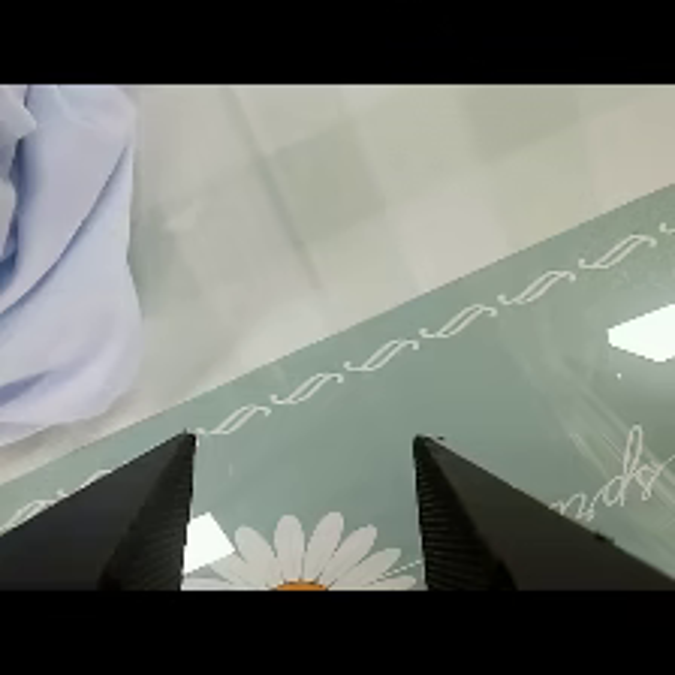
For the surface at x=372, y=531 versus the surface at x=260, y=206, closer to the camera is the surface at x=260, y=206.
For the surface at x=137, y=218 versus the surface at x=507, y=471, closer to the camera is the surface at x=137, y=218.
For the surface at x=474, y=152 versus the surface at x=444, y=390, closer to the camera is the surface at x=474, y=152.
